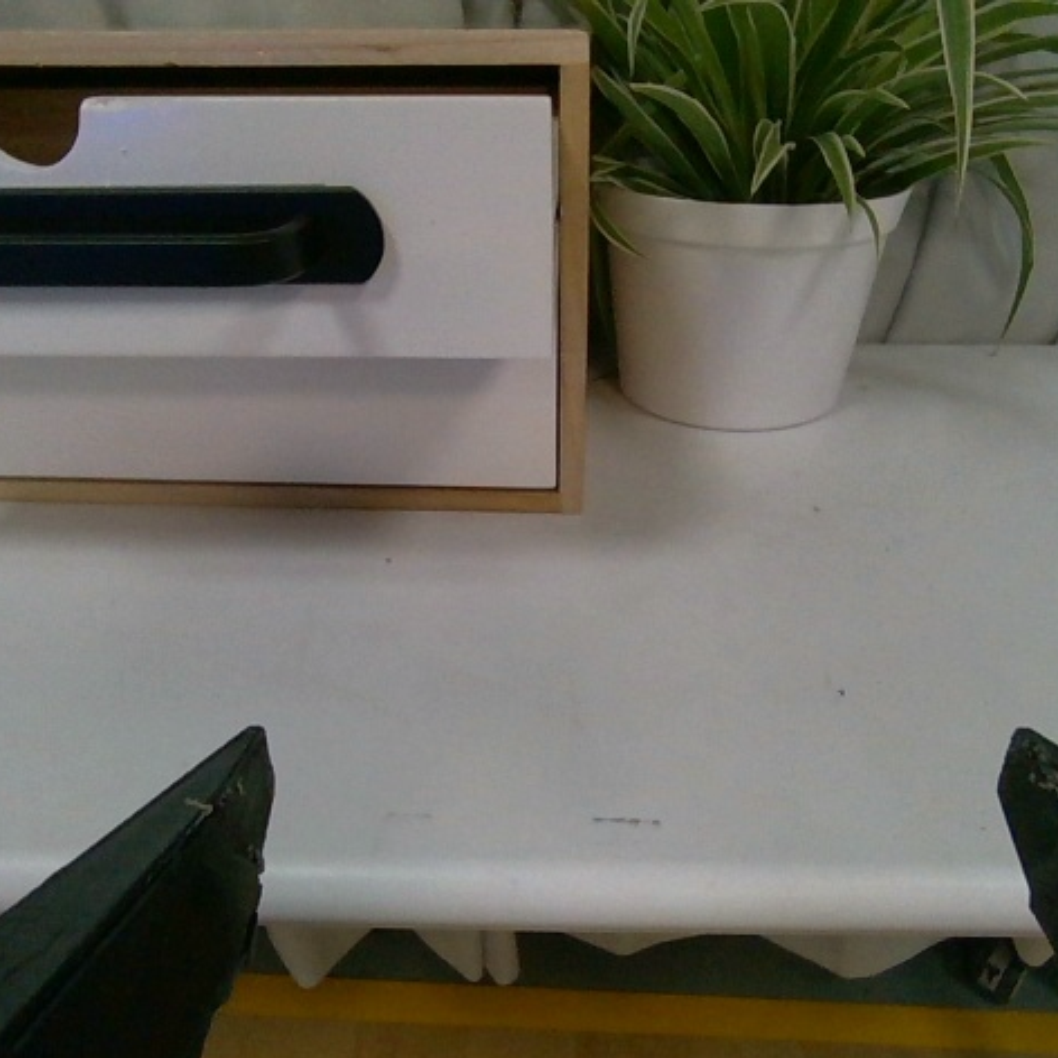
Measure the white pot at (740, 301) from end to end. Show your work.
Physical size ≈ 14.1 cm
Edge pixels: (614, 305), (860, 322)
Size in pixels = √((860 − 614)² + (322 − 305)²) = 247 px
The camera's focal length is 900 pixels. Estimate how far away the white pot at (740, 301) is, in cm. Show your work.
Distance = focal length × physical size ÷ size in pixels = 900 × 14.1 ÷ 247 = 51.4 cm
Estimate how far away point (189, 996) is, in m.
0.084
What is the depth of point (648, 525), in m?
0.438
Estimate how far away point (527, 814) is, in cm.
28.3
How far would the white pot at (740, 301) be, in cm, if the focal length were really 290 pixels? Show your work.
Distance = focal length × physical size ÷ size in pixels = 290 × 14.1 ÷ 247 = 16.6 cm
